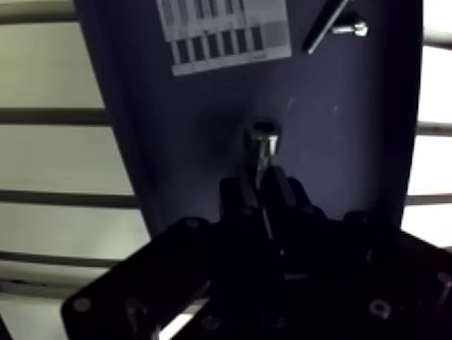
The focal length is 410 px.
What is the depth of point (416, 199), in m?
0.223
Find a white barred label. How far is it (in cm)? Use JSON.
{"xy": [222, 24], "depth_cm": 15.7}
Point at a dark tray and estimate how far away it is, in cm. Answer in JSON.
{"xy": [132, 100], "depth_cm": 17.3}
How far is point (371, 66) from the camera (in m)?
0.167
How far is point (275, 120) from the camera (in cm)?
18.1
